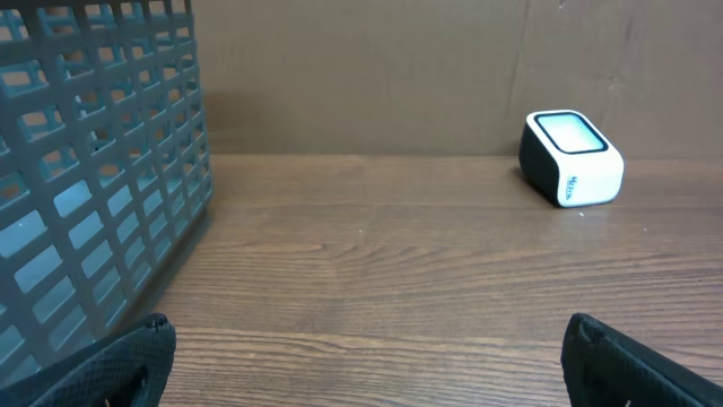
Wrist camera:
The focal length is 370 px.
**Question:** gripper has to go right for the white barcode scanner?
**Answer:** Yep.

**Question:** How far into the scene is the white barcode scanner, counting from the camera? A rough figure will do.
**Answer:** Somewhere near 0.44 m.

